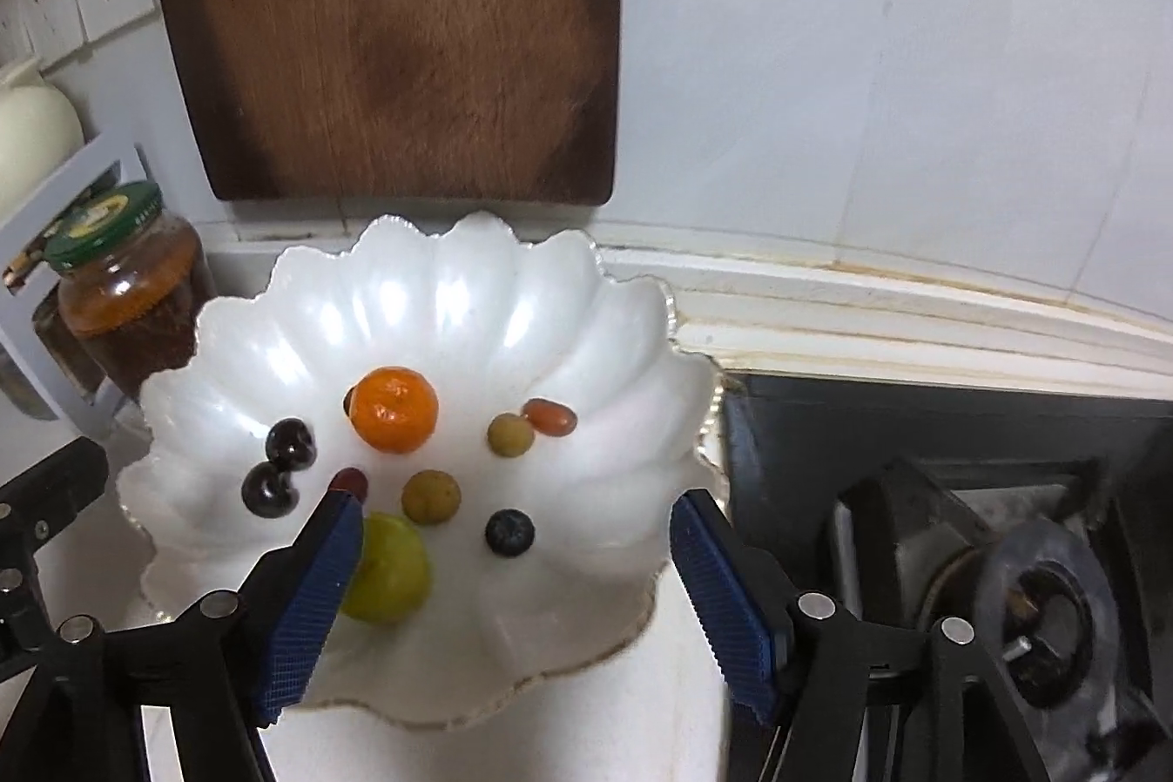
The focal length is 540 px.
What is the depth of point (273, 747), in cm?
17.3
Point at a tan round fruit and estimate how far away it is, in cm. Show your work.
Pixel: (432, 495)
Opposite edges: (401, 498), (461, 498)
Apparent size = 461 - 401 = 60 px
Real size ≈ 2.8 cm
Distance from the camera = focal length · real size / apparent size = 540 · 2.8 / 60 = 25.2 cm
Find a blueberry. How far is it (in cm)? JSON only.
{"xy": [509, 530], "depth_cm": 23.0}
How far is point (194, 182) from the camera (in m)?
0.355
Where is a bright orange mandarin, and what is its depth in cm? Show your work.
Pixel: (394, 409)
Opposite edges: (363, 378), (426, 440)
Apparent size = √((426 - 363)² + (440 - 378)²) = 88 px
Real size ≈ 4.5 cm
Distance from the camera = focal length · real size / apparent size = 540 · 4.5 / 88 = 27.6 cm
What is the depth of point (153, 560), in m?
0.176
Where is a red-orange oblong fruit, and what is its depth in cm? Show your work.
Pixel: (549, 418)
Opposite edges: (523, 411), (575, 426)
Apparent size = √((575 - 523)² + (426 - 411)²) = 54 px
Real size ≈ 2.8 cm
Distance from the camera = focal length · real size / apparent size = 540 · 2.8 / 54 = 28.0 cm
